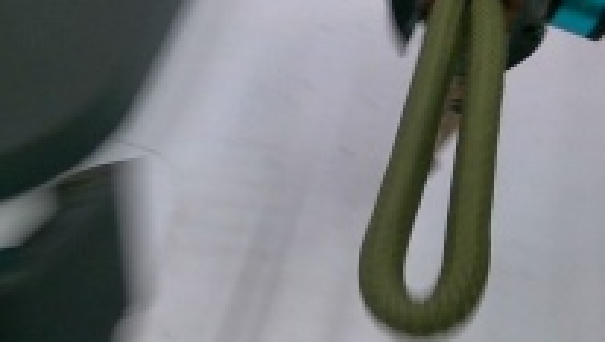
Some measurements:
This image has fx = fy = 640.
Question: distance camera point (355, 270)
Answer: ~255 millimeters.

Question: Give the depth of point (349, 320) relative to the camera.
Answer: ~242 millimeters.

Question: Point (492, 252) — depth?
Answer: ~262 millimeters.

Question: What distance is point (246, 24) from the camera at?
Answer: ~336 millimeters.

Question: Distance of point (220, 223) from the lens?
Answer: ~265 millimeters.

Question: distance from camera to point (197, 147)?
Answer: ~287 millimeters.

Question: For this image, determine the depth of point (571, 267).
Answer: ~259 millimeters.

